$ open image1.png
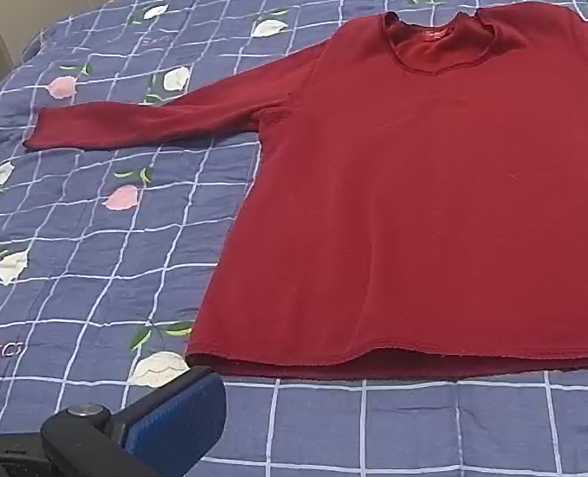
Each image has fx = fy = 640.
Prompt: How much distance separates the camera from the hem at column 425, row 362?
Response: I'd say 18.3 inches.

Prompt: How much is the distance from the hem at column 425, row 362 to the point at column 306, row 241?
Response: About 6.6 inches, straight-line.

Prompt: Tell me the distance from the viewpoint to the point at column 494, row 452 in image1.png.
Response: Approximately 15.9 inches.

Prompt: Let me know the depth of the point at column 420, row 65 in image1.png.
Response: The point at column 420, row 65 in image1.png sits about 29.7 inches away.

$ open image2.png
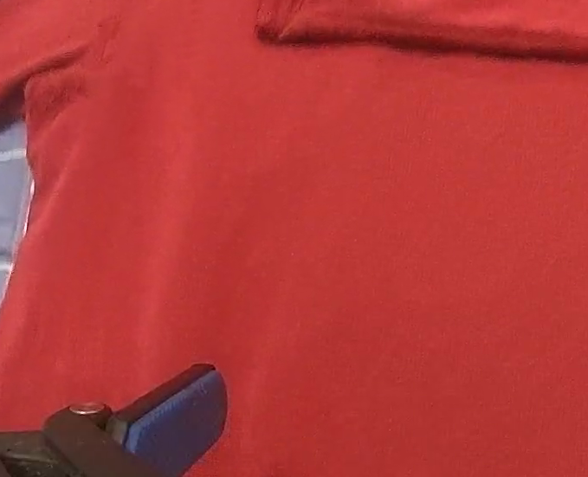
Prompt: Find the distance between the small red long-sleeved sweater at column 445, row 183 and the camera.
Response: I'd estimate 9.2 inches.

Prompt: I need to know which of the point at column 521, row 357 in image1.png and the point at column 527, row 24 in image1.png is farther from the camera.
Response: The point at column 527, row 24 in image1.png, it's more distant.

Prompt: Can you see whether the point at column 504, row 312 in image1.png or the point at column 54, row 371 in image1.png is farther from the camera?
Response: The point at column 54, row 371 in image1.png, it's more distant.

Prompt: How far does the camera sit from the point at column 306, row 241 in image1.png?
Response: I'd estimate 22.8 inches.

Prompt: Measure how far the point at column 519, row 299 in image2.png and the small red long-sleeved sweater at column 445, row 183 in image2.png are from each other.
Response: Estimated: 2.1 inches.

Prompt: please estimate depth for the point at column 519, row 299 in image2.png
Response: That's 8.1 inches.

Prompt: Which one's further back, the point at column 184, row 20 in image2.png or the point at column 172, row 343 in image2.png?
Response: The point at column 184, row 20 in image2.png is further.

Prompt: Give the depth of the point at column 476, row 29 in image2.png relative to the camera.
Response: That's 10.3 inches.

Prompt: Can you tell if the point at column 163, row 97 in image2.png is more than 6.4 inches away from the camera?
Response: Yes.

